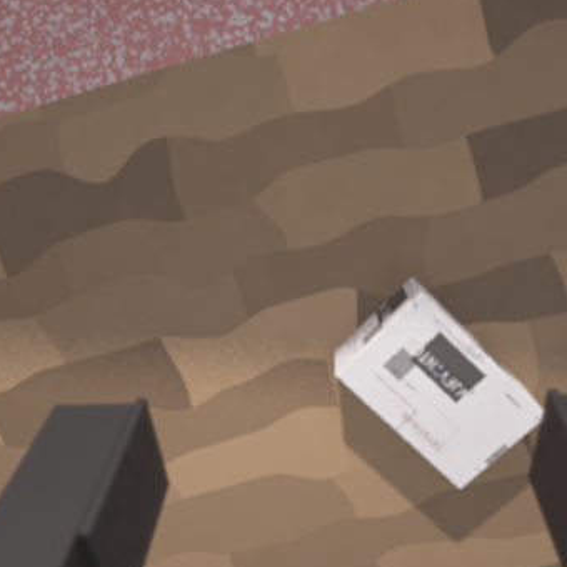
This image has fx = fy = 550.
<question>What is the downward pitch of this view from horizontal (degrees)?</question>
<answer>75</answer>
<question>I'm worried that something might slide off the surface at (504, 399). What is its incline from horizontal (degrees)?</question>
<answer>0</answer>
